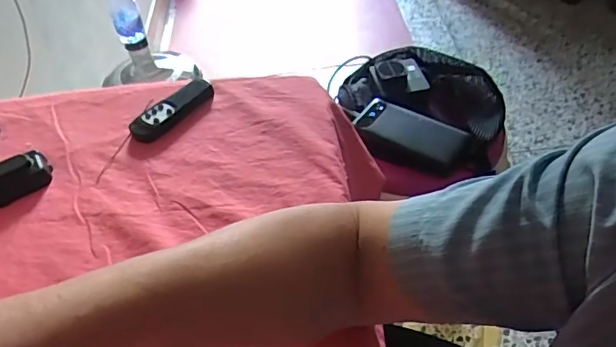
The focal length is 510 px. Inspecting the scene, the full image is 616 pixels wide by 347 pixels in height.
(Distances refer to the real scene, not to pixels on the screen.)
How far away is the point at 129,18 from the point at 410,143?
2.876 ft

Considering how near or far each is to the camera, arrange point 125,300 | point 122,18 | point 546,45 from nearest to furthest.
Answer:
point 125,300 → point 122,18 → point 546,45

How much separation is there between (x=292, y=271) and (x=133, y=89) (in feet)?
1.455

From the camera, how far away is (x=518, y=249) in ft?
0.956

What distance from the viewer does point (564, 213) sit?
28.1 centimetres

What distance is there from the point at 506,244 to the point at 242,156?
342 mm

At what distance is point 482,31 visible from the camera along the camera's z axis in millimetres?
2323

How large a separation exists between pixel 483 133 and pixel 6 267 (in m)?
0.592

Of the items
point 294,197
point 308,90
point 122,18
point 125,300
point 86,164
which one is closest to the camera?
point 125,300

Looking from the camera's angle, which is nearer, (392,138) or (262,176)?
(262,176)

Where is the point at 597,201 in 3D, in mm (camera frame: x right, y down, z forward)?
(148, 14, 263)

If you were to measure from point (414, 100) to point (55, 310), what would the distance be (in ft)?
2.033

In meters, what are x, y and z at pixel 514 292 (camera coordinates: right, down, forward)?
(0.120, 0.069, 0.299)

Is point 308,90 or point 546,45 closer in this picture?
point 308,90

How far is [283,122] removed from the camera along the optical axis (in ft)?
1.985

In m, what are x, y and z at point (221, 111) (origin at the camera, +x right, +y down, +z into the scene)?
(-0.105, -0.075, 0.626)

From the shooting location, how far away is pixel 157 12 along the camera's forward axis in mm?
2409

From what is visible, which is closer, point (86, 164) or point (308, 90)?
point (86, 164)

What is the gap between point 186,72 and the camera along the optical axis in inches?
57.96

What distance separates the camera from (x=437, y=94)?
0.771 meters

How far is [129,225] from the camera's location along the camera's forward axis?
51.3 centimetres

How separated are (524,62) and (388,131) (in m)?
1.546

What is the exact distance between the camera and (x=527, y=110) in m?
1.804
